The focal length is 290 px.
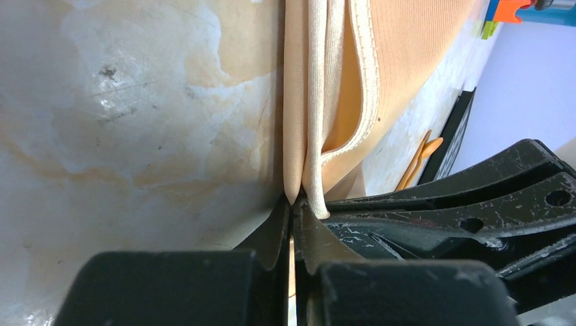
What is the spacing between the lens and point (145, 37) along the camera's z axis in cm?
7.0

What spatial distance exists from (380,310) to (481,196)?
0.14 meters

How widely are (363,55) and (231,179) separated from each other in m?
0.08

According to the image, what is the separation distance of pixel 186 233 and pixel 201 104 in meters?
0.05

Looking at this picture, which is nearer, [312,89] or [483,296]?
[483,296]

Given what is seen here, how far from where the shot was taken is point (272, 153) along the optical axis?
13.0cm

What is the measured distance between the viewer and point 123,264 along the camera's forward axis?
1.30 inches

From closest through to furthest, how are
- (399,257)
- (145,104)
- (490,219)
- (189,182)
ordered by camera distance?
1. (145,104)
2. (189,182)
3. (490,219)
4. (399,257)

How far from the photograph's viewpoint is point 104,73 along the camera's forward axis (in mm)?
65

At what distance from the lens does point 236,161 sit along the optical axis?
0.11 m

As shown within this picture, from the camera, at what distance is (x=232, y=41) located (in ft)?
0.30

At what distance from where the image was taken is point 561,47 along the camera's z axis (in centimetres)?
70.9

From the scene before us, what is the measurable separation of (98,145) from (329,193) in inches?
5.27

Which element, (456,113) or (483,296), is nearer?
(483,296)

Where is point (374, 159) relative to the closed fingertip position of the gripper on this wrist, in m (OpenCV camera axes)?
(0.072, -0.022, 0.109)

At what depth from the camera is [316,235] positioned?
91 mm

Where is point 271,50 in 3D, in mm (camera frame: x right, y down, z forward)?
(-8, -41, 106)

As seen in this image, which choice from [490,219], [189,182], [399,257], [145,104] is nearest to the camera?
[145,104]

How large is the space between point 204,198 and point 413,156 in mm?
348

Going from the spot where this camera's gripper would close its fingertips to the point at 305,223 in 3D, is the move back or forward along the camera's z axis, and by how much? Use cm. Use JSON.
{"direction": "back", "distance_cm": 4.7}

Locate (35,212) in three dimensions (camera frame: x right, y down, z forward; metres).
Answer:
(-0.057, 0.011, 0.064)

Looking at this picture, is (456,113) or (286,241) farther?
(456,113)

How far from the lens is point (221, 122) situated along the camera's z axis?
0.10m

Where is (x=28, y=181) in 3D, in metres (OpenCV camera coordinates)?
(-0.056, 0.004, 0.061)

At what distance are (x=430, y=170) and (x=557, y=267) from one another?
0.40 m

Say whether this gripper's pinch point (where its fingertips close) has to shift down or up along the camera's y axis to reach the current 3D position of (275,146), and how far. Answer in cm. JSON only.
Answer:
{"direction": "up", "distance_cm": 2.7}

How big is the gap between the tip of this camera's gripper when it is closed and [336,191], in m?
0.05
